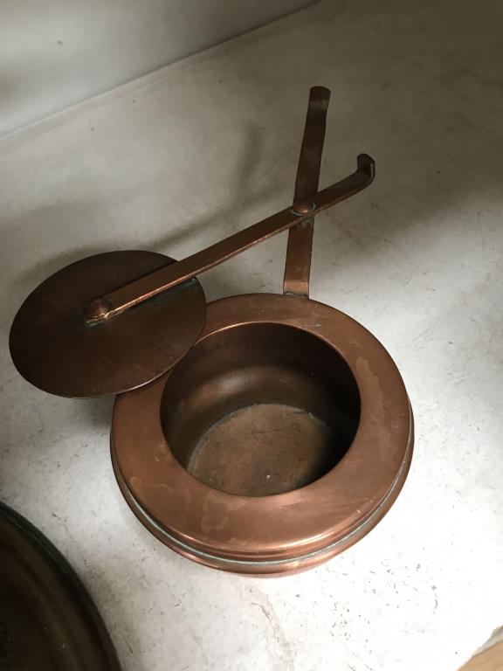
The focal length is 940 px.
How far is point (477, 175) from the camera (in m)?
0.439
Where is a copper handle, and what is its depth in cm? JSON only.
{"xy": [225, 248], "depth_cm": 33.1}
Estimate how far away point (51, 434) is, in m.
0.361
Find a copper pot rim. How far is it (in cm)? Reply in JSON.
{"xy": [281, 511], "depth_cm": 28.2}
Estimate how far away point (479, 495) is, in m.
0.340
